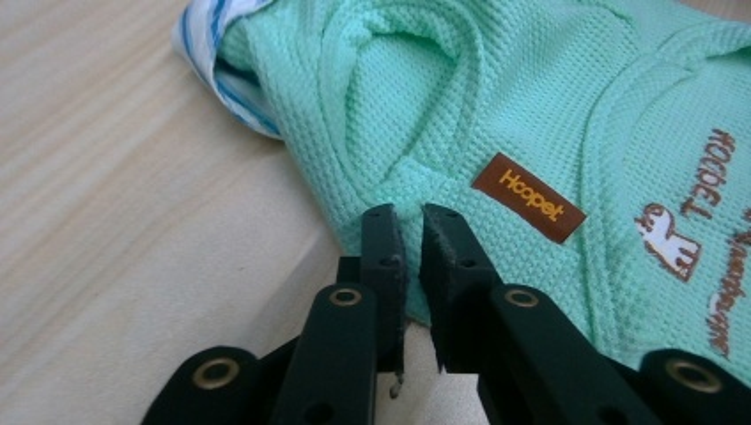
Prompt: Was the camera aimed too far right to have the brown label at (x=503, y=181) centred?
Response: no

Prompt: Does the brown label at (x=503, y=181) lie within pixel columns width / 2 to width?
Response: yes

